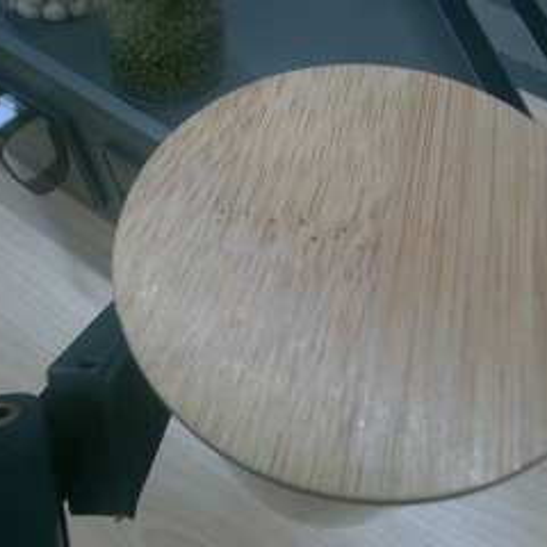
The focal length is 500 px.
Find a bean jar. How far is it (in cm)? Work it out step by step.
Location: (165, 42)
Endpoints: (105, 52), (224, 52)
Size in the image = 224 - 105 = 119 px
Actual size ≈ 5.4 cm
Depth = focal length · actual size / size in the image = 500 · 5.4 / 119 = 22.7 cm
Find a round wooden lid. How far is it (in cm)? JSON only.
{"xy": [372, 270], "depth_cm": 6.2}
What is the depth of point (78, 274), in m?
0.329
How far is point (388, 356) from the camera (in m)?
0.056
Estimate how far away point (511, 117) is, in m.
0.075
